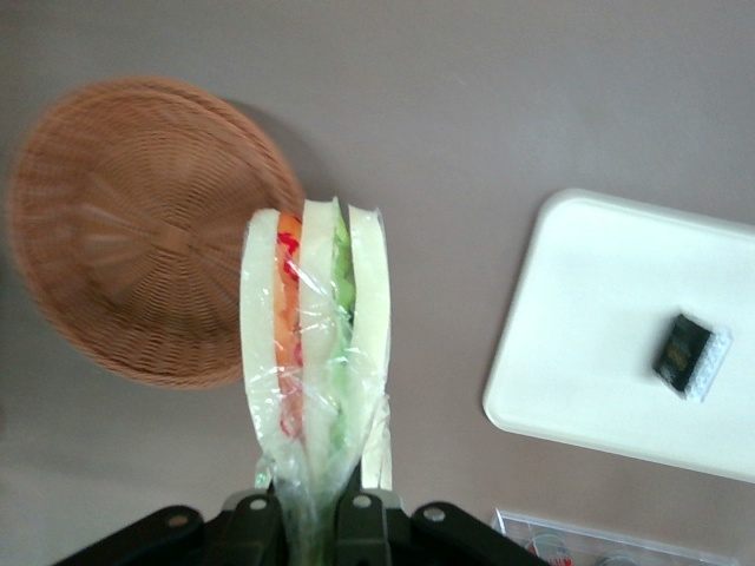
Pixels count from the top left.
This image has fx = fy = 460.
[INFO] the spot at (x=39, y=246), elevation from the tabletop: 0.040 meters
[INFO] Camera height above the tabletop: 0.462 meters
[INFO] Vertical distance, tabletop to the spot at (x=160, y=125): 0.016 meters
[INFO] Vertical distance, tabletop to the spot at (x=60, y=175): 0.028 meters
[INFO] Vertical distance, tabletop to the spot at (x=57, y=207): 0.025 meters
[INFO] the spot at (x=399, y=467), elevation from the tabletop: 0.000 meters
